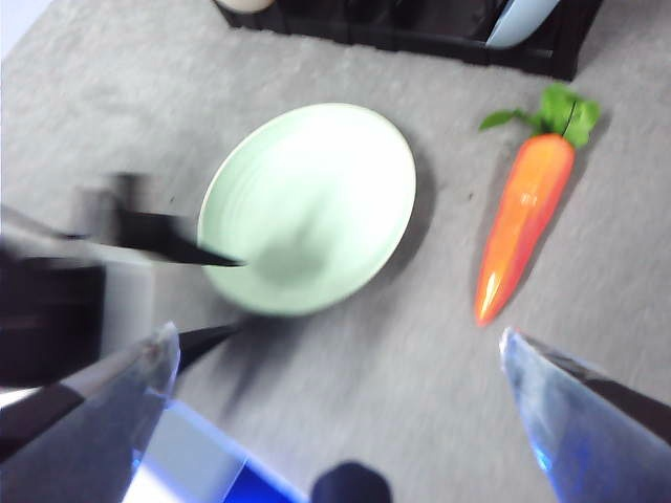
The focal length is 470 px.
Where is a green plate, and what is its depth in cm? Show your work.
Location: (310, 199)
Edge pixels: (222, 293), (391, 124)
Size in pixels = √((391 - 222)² + (293 - 124)²) = 239 px
True size ≈ 20.2 cm
Depth = focal length · true size / size in pixels = 470 · 20.2 / 239 = 39.7 cm
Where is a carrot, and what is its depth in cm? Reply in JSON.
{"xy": [564, 121], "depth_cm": 34.9}
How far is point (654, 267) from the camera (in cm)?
31.4
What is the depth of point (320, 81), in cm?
48.7
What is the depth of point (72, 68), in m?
0.65
